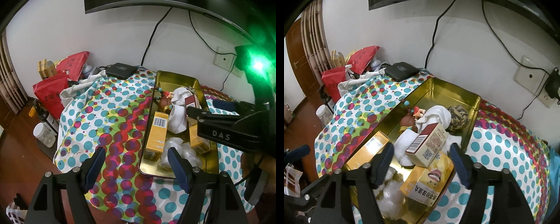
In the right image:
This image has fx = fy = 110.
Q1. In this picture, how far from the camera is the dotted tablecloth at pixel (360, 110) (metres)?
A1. 0.275 m

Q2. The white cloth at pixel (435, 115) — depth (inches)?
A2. 6.8 in

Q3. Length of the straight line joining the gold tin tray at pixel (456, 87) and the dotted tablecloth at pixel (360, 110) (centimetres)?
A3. 27.7 cm

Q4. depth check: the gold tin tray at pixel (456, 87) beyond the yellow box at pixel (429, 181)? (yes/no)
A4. Yes

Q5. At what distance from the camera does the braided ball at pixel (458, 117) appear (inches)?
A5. 7.9 in

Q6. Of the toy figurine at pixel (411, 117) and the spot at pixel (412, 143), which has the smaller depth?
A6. The spot at pixel (412, 143)

